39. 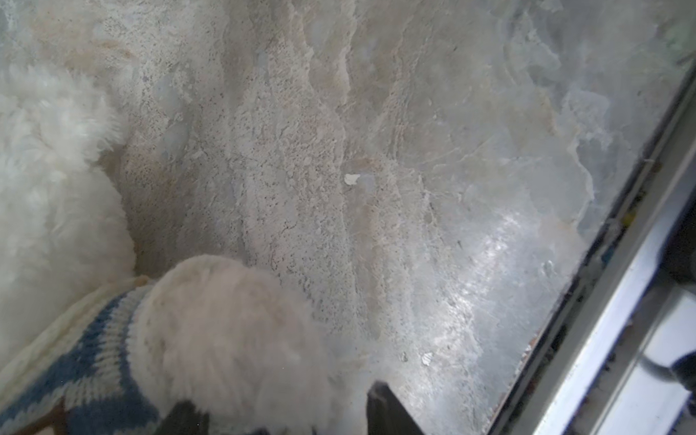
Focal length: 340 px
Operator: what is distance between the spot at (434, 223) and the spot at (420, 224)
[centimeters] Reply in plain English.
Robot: Estimated: 0.6 cm.
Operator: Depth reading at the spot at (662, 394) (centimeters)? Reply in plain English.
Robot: I'd estimate 16.8 cm.
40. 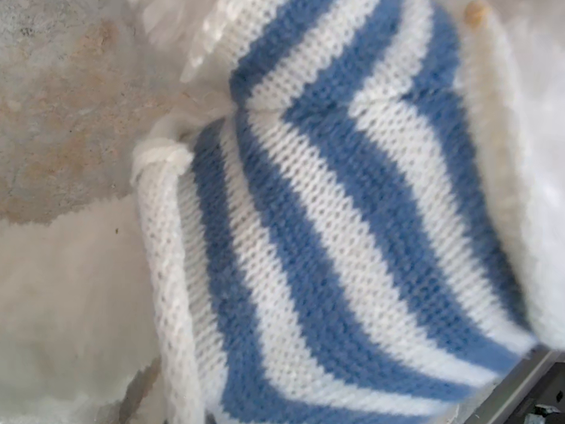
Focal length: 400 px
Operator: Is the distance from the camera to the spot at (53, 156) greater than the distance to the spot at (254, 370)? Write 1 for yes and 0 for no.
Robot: 1
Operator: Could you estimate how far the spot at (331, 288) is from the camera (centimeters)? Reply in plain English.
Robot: 8.4 cm, roughly.
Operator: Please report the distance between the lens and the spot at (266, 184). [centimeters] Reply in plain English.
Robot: Around 8.1 cm.
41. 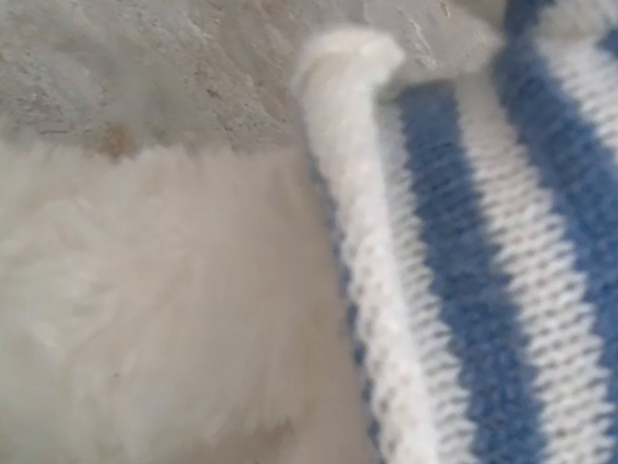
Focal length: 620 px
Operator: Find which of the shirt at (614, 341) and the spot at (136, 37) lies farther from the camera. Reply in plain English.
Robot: The spot at (136, 37) is more distant.
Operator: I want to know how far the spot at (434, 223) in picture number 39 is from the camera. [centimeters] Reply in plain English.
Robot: Somewhere near 17.0 cm.
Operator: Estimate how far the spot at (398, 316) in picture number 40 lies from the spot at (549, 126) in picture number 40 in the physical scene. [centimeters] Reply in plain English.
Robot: Best guess: 4.3 cm.
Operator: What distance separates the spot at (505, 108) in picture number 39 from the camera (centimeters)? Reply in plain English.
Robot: That's 17.4 cm.
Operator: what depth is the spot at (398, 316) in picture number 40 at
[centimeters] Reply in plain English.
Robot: About 8.7 cm from the camera.
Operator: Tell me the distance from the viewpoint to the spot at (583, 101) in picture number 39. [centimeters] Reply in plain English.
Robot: I'd estimate 17.5 cm.
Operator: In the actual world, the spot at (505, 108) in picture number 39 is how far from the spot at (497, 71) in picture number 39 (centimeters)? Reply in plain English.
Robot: Looks like 1.7 cm.
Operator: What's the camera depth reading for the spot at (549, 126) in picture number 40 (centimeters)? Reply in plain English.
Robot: The camera is 8.9 cm from the spot at (549, 126) in picture number 40.
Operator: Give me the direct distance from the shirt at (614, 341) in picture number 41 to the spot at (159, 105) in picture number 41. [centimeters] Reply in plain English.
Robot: About 20.4 cm apart.
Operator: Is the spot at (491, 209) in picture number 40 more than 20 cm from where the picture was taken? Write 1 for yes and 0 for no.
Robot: 0
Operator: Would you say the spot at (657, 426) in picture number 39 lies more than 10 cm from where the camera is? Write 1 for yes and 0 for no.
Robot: 1
